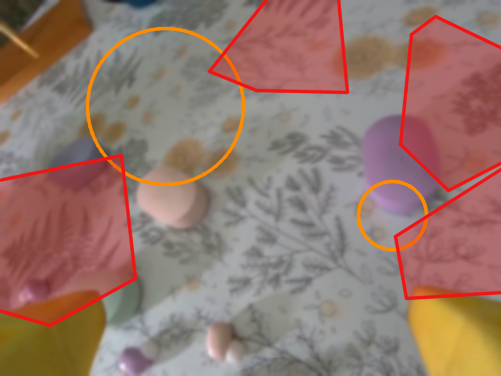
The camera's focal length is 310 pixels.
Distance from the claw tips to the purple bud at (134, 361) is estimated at 15.4 cm.
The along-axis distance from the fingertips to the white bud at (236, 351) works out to 5.4 cm.
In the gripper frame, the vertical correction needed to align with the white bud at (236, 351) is 9.4 cm down.
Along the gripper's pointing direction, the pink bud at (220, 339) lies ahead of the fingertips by 5.9 cm.
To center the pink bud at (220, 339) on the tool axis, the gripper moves 2.0 cm to the left and 9.0 cm down.
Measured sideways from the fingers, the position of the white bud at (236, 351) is 1.0 cm to the left.
